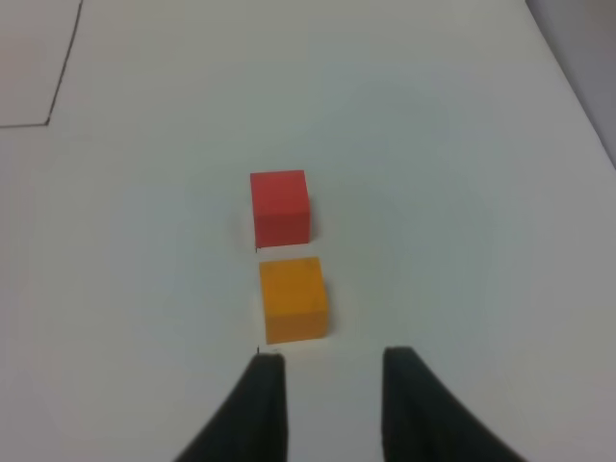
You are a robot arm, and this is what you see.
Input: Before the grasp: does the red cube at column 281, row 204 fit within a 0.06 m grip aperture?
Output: Yes.
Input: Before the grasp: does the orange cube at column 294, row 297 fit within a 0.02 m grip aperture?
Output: No.
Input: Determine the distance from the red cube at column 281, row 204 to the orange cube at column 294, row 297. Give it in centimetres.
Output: 7.4 cm.
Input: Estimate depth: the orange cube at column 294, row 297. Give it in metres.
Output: 0.361 m.
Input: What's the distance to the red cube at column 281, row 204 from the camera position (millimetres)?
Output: 404 mm.
